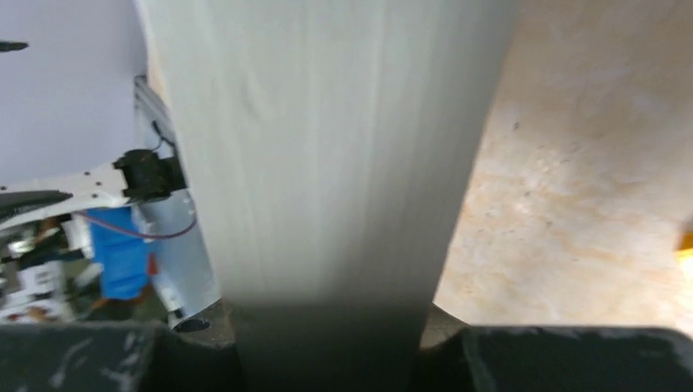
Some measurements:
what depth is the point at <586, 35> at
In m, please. 0.274 m
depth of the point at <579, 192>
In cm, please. 30.6 cm
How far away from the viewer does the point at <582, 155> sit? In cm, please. 29.8 cm
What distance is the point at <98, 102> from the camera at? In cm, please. 85.8 cm
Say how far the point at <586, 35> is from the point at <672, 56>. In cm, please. 5.1 cm
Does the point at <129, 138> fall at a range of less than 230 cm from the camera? Yes
